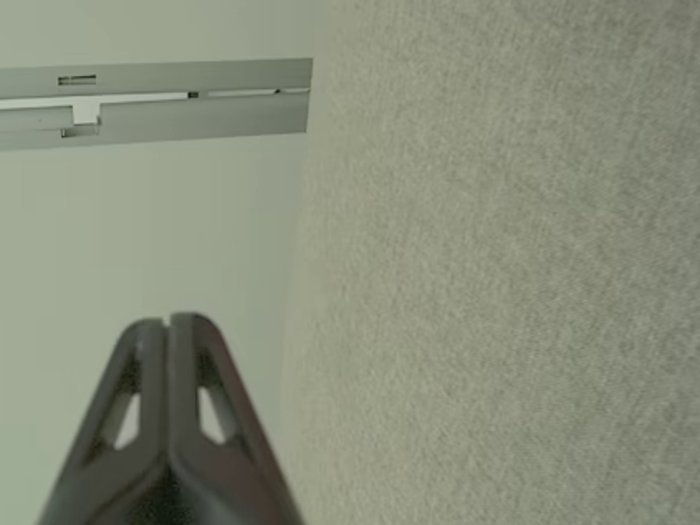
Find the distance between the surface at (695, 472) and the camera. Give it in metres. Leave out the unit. 0.186
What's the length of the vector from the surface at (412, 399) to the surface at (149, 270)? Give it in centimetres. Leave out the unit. 57.1
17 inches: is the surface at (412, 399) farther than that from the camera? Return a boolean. False
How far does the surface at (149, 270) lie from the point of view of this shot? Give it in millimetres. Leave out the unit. 832
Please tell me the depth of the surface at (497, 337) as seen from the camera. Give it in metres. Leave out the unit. 0.251
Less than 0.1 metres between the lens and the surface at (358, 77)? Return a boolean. False
